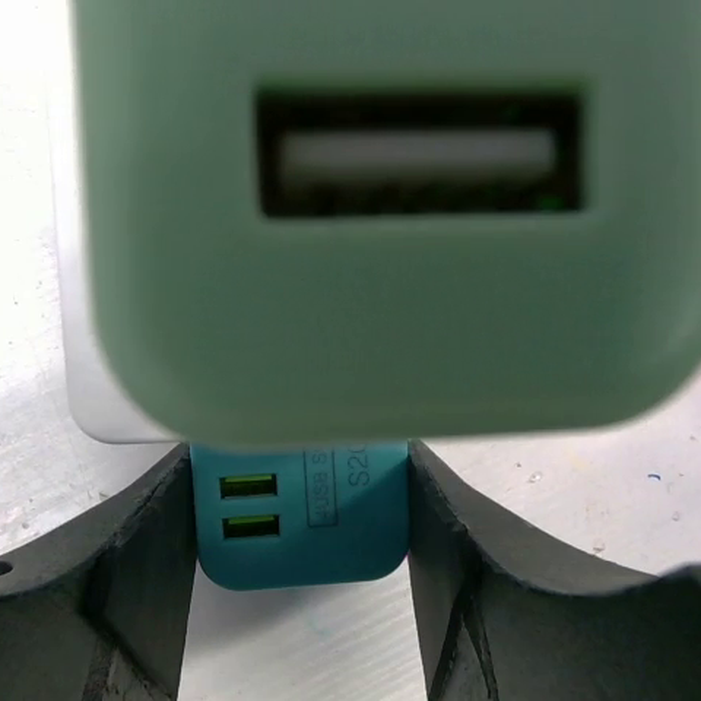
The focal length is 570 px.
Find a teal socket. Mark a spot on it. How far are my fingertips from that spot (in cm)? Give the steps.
Where the fingertips would meet: at (307, 449), depth ≈ 14.8 cm
Teal socket: at (303, 517), depth ≈ 12.7 cm
Forward = object depth - fingertip depth = 12.7 - 14.8 = -2.1 cm
Right of the fingertips ≈ 0.0 cm
Down from the fingertips ≈ 1.2 cm
Straight-line distance = √(forward² + right² + down²) = √((-2.1)² + 0.0² + 1.2²) = 2.4 cm
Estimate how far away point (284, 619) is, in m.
0.162
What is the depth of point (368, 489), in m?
0.129
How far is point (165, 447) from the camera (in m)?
0.151
